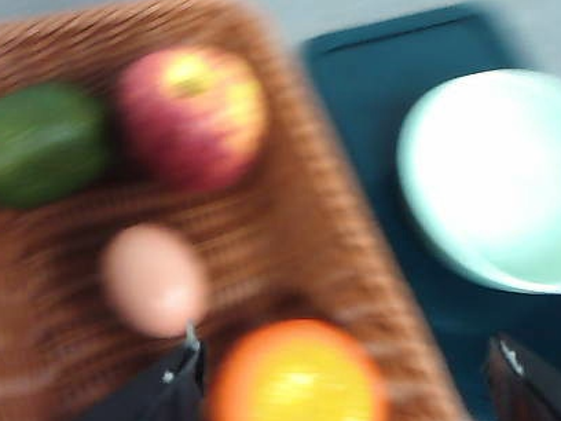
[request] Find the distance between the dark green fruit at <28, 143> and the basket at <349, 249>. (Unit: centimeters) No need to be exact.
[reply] They're about 16 cm apart.
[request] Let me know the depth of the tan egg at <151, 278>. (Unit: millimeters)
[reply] I'd estimate 311 mm.
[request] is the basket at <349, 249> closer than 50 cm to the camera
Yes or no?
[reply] yes
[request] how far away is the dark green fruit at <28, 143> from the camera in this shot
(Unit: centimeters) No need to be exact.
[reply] It's roughly 32 cm from the lens.
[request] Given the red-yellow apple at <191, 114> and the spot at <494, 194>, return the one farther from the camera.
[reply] The spot at <494, 194> is further.
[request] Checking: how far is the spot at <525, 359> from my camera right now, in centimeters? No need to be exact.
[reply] That's 11 cm.
